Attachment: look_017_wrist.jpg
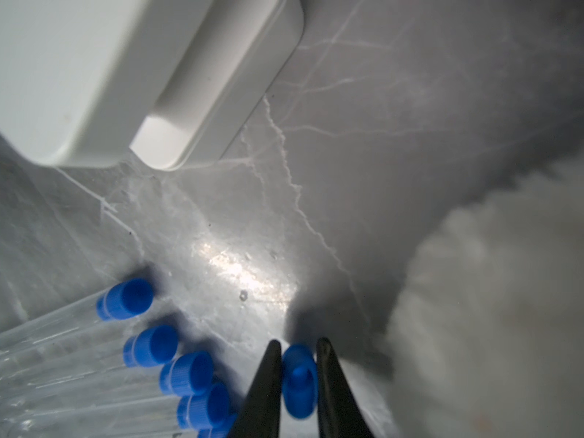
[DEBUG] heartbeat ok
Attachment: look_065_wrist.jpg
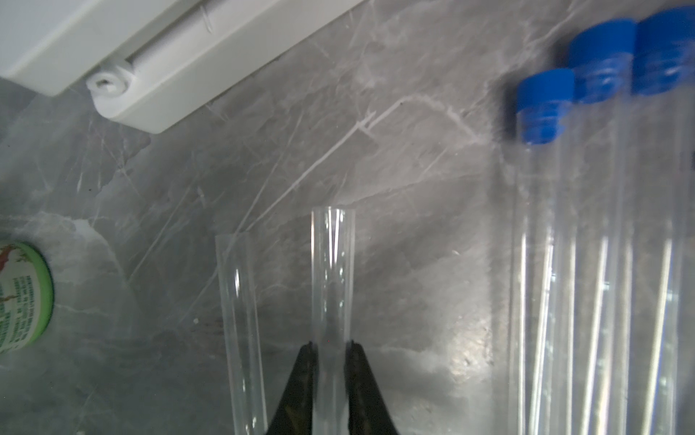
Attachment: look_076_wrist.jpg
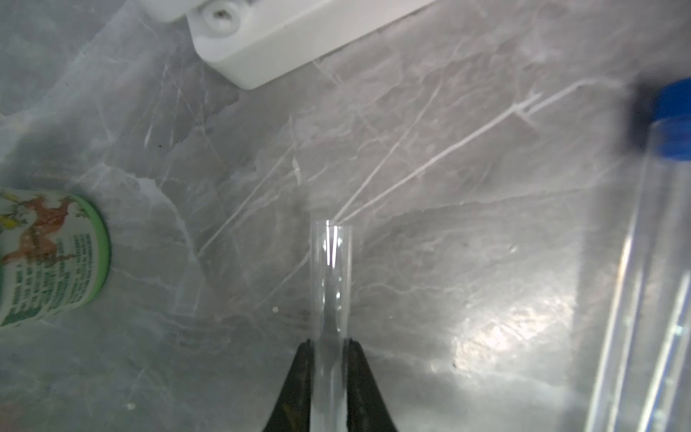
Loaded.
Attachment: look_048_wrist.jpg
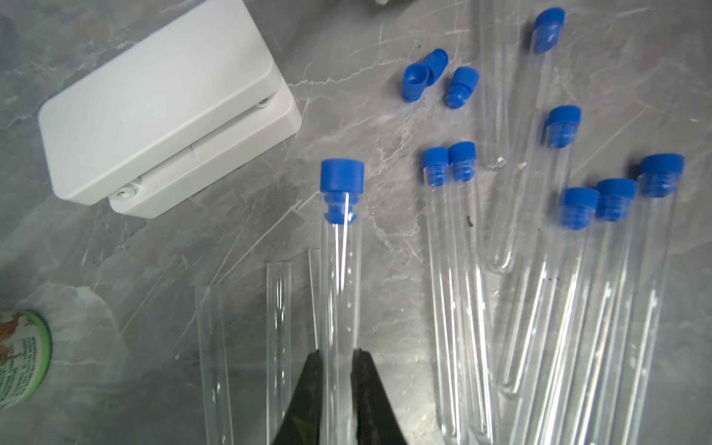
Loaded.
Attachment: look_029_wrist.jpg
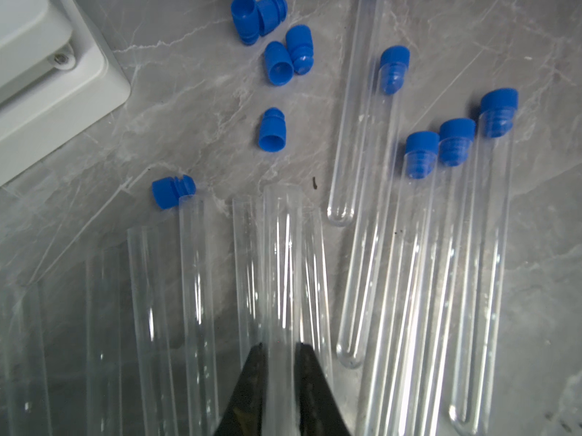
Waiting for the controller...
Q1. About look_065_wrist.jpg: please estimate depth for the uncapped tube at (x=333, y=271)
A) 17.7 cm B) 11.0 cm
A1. B

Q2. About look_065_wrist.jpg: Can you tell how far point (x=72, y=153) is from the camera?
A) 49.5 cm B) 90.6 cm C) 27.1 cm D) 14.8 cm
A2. D

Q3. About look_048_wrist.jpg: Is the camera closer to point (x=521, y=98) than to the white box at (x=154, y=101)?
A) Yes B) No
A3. B

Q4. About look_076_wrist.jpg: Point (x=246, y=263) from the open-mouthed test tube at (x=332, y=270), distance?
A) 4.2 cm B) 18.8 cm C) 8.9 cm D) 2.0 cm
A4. A

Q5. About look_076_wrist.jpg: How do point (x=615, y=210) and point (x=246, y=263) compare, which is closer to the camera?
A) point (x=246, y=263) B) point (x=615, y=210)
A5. B

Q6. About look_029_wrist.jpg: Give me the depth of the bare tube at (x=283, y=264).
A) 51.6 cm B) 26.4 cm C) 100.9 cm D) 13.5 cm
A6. D

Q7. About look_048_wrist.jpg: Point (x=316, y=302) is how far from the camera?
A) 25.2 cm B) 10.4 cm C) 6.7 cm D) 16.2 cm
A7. D

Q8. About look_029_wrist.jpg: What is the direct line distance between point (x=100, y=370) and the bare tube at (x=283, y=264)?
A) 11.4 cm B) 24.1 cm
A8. A

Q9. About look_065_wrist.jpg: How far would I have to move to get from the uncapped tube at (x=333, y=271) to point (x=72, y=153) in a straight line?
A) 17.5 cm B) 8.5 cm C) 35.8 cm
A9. A

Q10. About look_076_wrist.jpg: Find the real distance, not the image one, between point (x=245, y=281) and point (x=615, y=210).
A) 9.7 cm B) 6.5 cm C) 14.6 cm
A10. C

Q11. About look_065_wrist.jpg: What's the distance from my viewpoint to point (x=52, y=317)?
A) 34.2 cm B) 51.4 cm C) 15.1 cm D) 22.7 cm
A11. C

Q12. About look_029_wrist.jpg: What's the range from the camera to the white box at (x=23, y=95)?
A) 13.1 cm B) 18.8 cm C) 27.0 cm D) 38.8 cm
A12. A

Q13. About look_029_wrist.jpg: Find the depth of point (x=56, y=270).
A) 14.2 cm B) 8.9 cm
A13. A

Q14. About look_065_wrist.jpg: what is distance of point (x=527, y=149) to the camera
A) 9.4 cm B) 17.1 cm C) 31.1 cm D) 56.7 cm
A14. A

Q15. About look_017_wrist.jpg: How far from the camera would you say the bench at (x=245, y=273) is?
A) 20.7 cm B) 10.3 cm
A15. B

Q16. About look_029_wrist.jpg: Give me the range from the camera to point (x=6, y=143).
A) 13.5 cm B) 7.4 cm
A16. A

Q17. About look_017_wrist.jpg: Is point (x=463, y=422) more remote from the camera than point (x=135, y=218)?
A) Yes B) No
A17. B

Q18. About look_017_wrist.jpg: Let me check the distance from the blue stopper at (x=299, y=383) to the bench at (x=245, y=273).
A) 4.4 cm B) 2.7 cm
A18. A

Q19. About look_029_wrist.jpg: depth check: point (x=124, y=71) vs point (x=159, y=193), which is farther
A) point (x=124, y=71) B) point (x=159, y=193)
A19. A

